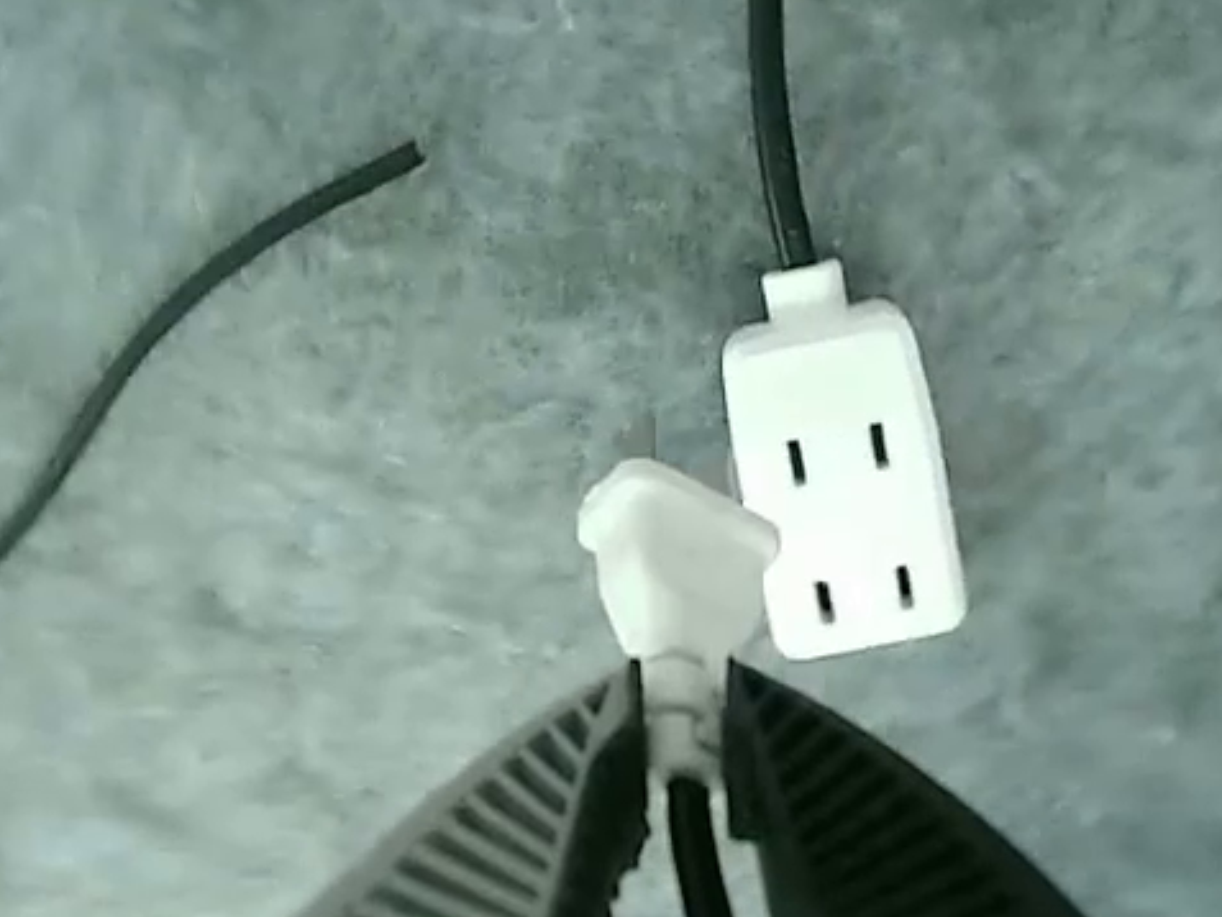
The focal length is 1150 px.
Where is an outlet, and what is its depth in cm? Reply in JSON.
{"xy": [841, 493], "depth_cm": 16.8}
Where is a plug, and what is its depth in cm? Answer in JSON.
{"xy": [677, 557], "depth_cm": 13.7}
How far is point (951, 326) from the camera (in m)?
0.18
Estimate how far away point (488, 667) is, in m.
0.20
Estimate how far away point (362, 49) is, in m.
0.17
